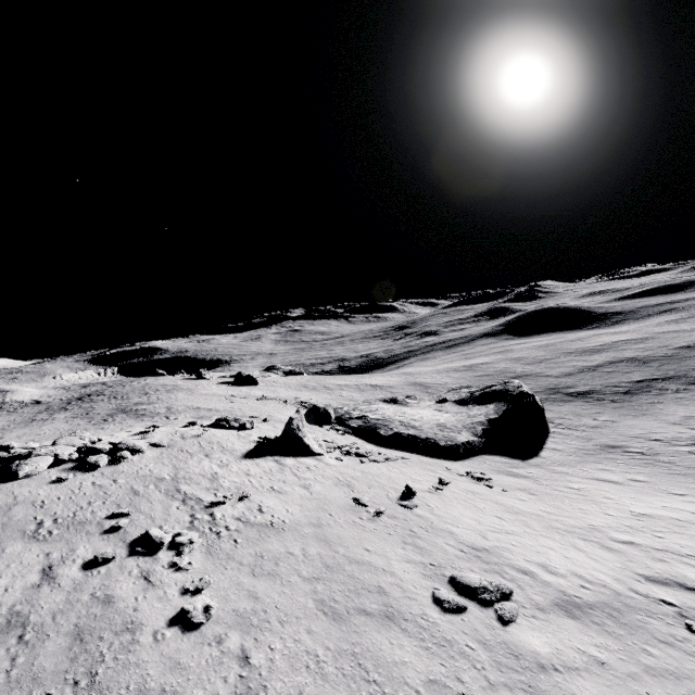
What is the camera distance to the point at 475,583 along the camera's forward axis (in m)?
12.2

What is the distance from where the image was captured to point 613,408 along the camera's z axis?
4419 centimetres

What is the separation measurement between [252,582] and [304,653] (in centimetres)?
317

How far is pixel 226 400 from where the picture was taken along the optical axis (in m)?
48.9

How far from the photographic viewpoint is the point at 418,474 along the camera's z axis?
24.5m

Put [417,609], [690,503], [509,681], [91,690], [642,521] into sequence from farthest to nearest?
[690,503] → [642,521] → [417,609] → [509,681] → [91,690]

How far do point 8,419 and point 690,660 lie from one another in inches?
2706

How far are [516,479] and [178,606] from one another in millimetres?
22901

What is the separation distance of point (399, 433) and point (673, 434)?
26.7 metres

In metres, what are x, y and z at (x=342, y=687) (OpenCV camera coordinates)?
(-0.12, 8.27, 8.45)

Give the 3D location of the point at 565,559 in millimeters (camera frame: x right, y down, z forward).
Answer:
(9159, 8930, 14617)

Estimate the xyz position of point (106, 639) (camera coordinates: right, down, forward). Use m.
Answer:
(-6.39, 7.75, 9.23)

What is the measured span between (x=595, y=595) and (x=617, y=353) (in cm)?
7411

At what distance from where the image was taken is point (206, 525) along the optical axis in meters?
14.6

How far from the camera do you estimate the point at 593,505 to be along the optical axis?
20547 millimetres

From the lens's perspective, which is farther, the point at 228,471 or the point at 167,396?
the point at 167,396

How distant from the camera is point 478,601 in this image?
11.7 meters

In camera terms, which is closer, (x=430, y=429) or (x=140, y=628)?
(x=140, y=628)

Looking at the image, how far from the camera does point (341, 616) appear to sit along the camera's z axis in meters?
10.6

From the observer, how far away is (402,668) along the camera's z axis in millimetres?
9039

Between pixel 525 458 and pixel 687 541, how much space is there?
14679 mm

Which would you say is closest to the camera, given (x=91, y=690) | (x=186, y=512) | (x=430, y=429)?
(x=91, y=690)

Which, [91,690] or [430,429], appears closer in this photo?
[91,690]
